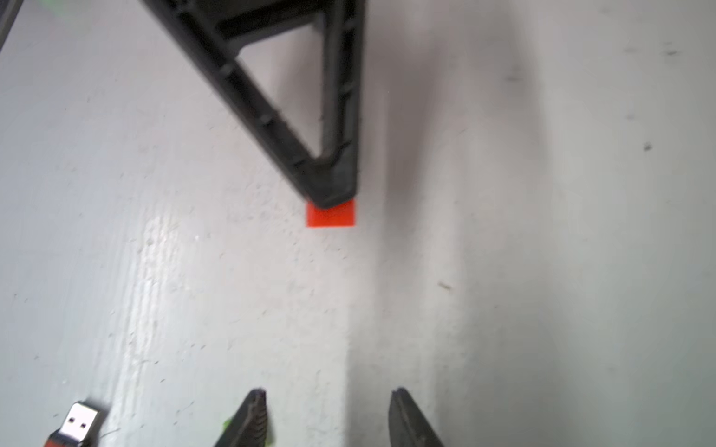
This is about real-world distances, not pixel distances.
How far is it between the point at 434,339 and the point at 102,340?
0.176m

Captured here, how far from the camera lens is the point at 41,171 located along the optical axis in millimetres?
162

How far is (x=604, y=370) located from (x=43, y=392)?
0.300 m

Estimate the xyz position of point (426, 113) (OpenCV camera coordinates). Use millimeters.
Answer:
(46, -71, 224)

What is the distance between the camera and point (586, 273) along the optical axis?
21.3cm

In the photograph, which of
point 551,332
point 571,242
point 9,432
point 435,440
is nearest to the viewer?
point 435,440

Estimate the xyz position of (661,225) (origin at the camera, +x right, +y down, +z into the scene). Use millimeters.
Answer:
(205, 2, 236)

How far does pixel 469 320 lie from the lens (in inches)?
7.41

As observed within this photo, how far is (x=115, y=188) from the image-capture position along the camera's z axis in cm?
16.8

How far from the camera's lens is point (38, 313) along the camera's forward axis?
0.469ft

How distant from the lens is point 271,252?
176mm

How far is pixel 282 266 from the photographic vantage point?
0.573 feet

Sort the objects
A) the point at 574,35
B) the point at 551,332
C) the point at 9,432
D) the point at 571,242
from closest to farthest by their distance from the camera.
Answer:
the point at 9,432, the point at 551,332, the point at 571,242, the point at 574,35

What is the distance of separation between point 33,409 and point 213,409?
0.084m

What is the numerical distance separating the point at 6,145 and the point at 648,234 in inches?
16.02

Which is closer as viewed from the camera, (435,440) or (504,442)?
(435,440)

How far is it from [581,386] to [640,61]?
0.249 metres

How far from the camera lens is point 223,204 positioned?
17.8 centimetres

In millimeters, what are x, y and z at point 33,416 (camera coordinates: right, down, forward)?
(-154, 85, 132)

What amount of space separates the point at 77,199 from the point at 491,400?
25.3cm

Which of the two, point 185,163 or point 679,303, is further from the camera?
point 679,303

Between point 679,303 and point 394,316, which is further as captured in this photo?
point 679,303

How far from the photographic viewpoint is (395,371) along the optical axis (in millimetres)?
171
